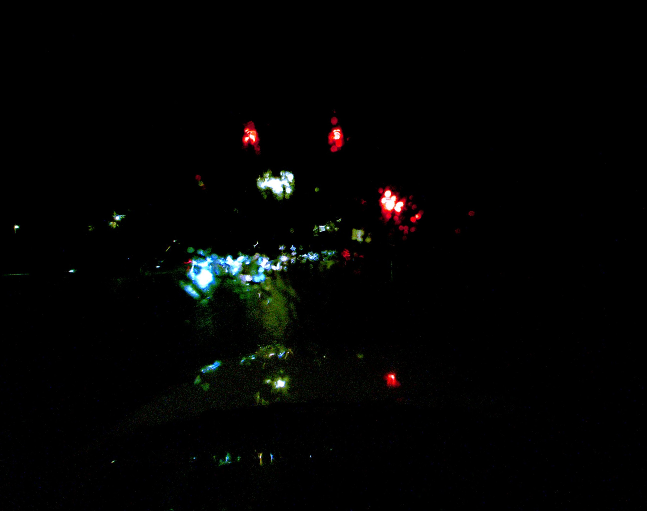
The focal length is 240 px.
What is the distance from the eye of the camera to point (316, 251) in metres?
70.8

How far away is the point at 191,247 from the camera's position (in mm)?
31852

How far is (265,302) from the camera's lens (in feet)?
26.4

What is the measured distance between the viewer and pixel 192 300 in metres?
8.28

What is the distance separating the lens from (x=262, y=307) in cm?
716

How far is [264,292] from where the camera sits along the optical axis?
32.5 feet

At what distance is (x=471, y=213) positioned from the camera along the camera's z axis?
5.17 meters

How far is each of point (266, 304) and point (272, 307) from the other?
45 centimetres

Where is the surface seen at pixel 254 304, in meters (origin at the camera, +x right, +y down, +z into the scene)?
(-2.31, 1.56, 7.58)

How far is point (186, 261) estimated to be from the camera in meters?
35.7

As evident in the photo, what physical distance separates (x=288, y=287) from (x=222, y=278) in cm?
987

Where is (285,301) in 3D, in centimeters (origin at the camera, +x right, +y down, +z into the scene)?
(-139, 152, 788)

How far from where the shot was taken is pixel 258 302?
779 cm

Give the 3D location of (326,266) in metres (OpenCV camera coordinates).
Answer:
(-0.37, 3.62, 70.72)
